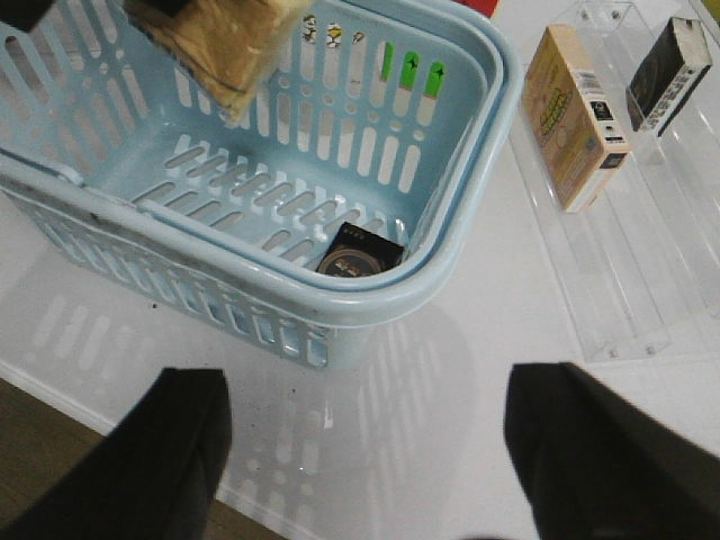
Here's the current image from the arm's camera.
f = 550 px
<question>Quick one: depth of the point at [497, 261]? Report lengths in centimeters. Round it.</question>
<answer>48 cm</answer>
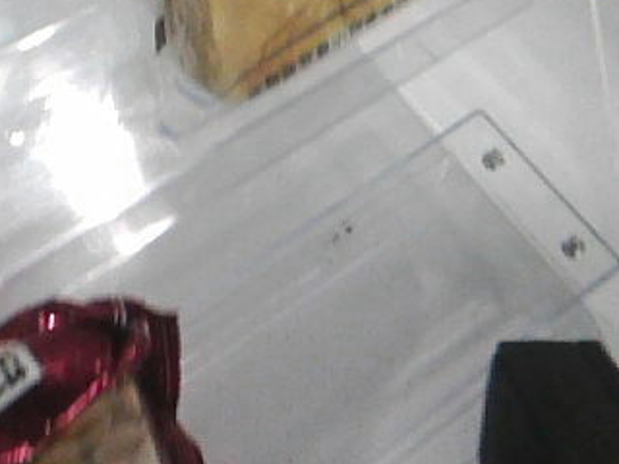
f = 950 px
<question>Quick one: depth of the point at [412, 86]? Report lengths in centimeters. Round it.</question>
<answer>42 cm</answer>
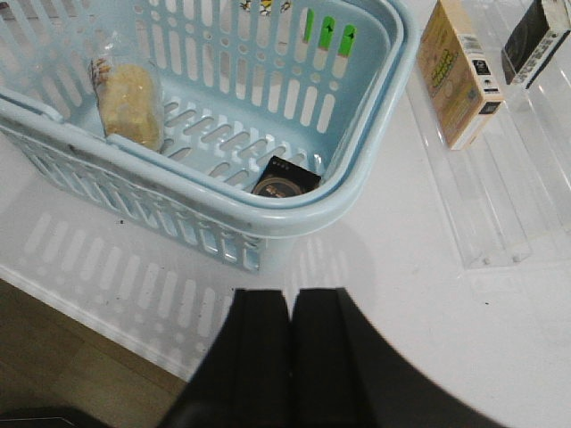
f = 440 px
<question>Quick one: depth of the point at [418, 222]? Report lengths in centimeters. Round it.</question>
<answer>46 cm</answer>
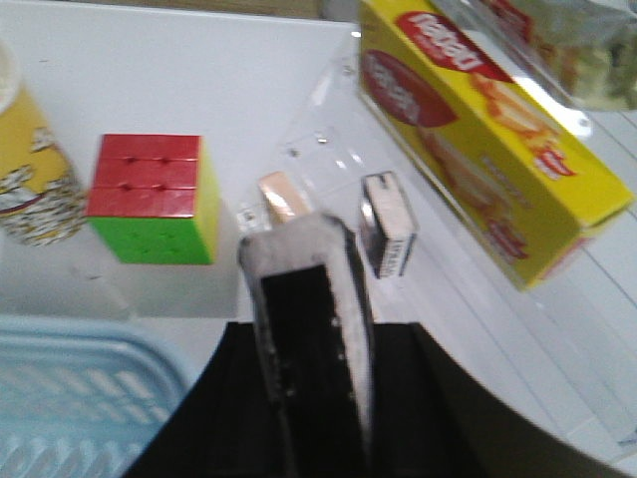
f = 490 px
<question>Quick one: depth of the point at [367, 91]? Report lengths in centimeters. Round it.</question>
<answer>37 cm</answer>
